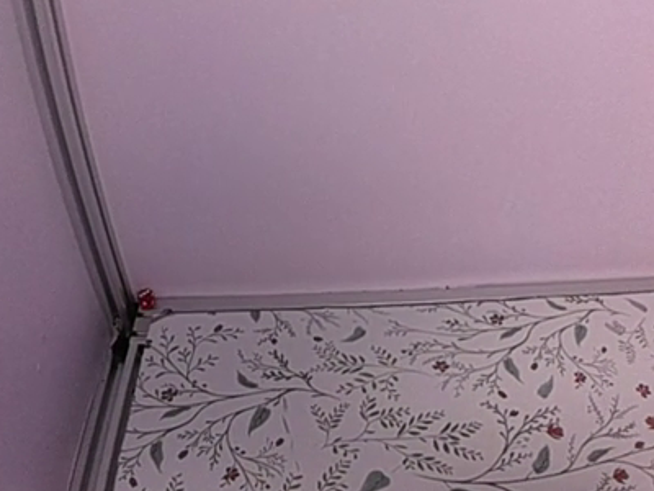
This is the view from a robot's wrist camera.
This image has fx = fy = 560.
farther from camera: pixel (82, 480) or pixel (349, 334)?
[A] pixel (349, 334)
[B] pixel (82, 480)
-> A
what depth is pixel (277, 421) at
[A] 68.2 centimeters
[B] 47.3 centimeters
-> B
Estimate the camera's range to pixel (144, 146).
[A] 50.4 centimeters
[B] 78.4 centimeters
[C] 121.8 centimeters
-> A
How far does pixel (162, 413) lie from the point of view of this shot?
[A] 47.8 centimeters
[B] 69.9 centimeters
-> A
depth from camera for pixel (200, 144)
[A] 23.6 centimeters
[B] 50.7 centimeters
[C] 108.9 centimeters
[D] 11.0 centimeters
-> B
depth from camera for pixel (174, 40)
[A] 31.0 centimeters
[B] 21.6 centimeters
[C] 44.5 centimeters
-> C
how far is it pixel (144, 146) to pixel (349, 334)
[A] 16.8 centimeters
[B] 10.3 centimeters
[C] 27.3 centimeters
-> C
